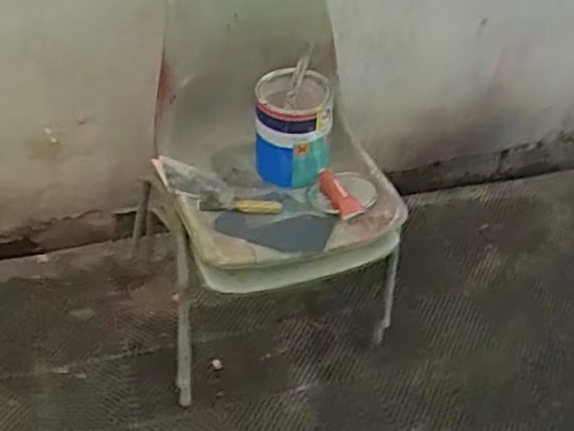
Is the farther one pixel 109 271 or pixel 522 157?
pixel 522 157

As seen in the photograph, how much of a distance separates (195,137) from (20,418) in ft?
2.447

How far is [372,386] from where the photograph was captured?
5.500ft

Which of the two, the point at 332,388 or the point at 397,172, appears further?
the point at 397,172

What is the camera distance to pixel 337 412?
1610 mm

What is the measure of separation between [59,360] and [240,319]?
0.464 meters

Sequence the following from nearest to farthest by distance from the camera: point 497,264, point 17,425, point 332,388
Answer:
point 17,425 → point 332,388 → point 497,264

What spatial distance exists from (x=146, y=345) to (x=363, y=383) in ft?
1.840

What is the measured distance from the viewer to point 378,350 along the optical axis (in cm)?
172.8

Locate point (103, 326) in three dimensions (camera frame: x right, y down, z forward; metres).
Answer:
(-0.477, 0.288, 1.698)

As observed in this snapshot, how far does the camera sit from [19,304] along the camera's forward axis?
168.5 centimetres

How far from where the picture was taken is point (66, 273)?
1859mm

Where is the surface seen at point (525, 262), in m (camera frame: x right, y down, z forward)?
(0.727, 0.144, 2.025)

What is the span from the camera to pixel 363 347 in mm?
1740

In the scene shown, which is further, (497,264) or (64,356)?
(497,264)

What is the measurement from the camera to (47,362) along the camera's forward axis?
1.580 meters

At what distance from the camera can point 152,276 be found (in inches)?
71.98

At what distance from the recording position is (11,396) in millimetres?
1505

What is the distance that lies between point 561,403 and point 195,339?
3.138ft

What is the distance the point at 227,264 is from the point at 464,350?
0.860 meters

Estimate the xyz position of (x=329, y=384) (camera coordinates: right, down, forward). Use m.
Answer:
(0.106, 0.425, 1.661)

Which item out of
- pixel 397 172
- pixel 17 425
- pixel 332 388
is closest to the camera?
pixel 17 425

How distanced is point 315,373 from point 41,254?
2.767 ft
